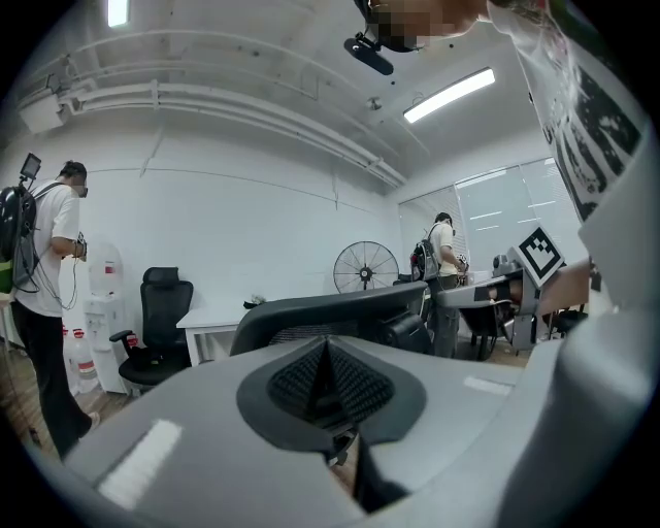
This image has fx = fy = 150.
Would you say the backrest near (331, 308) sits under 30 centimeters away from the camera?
Yes.
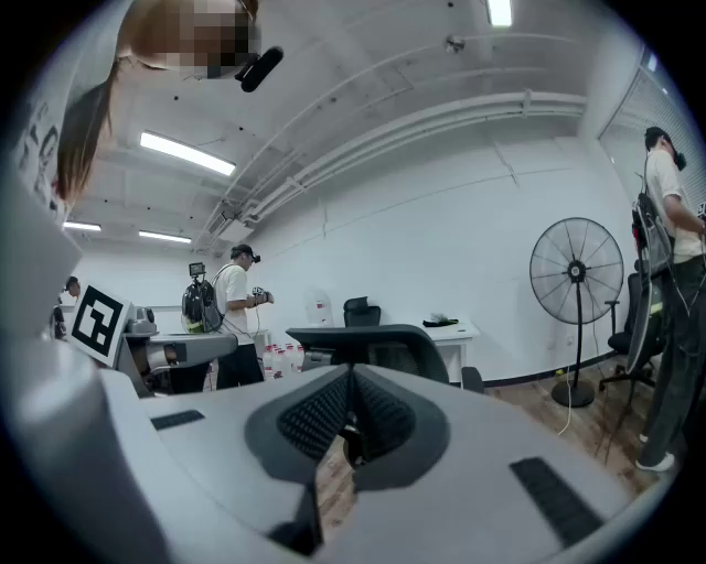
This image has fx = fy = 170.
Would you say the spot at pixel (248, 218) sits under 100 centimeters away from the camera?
No.
